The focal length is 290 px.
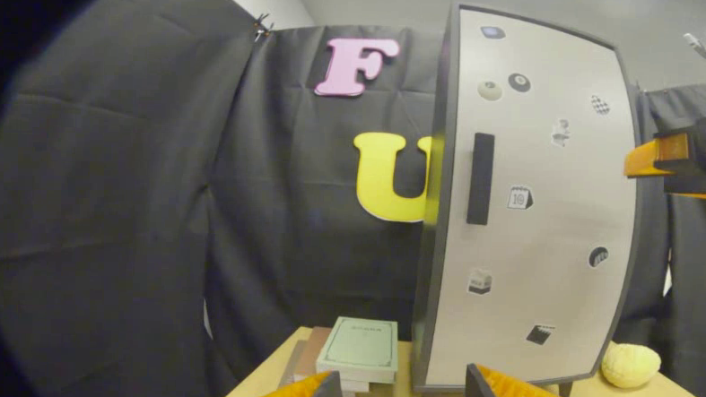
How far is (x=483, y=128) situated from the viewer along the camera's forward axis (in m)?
0.412

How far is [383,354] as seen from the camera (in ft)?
1.854

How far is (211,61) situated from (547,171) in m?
1.185

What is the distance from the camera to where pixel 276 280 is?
962 millimetres

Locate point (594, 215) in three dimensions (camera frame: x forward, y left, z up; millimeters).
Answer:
(367, -414, -20)

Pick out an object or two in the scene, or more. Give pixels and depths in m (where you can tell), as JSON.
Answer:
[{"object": "dark vertical handle", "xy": [480, 178], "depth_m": 0.390}, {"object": "cabinet", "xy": [435, 208]}]

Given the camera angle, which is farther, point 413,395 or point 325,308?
point 325,308

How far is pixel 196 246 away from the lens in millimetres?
898

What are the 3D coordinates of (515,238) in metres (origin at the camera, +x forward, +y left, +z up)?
(0.393, -0.253, -0.068)

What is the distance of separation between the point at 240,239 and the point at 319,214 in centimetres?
31.8

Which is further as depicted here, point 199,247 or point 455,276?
point 199,247

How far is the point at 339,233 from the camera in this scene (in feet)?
3.115

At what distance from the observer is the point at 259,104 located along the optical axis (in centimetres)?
105.7

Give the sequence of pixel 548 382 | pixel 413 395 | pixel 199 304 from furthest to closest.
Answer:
pixel 199 304 → pixel 413 395 → pixel 548 382

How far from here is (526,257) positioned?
38.7cm

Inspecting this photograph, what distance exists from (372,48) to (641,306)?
169.1 cm

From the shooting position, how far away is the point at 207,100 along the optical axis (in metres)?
0.939

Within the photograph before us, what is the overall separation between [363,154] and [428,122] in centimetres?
27.0
